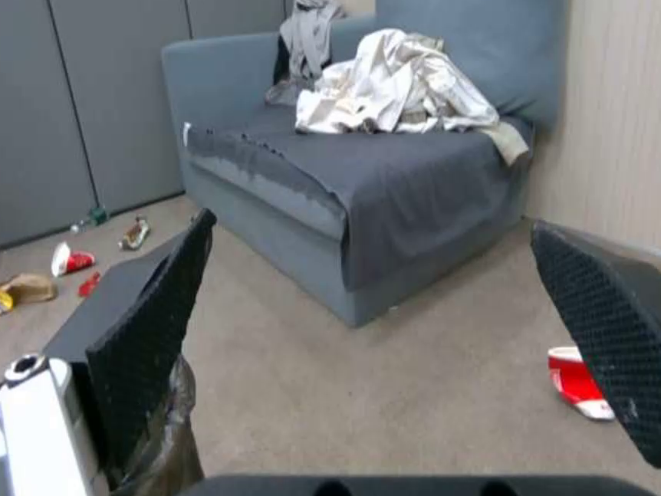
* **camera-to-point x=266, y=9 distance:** 196.8 centimeters.
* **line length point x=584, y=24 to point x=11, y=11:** 197.8 centimeters.
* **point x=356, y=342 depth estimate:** 83.8 centimeters.
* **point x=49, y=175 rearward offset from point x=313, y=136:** 55.5 centimeters.
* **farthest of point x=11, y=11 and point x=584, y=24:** Point x=11, y=11.
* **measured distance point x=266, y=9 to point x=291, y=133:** 108.5 centimeters.
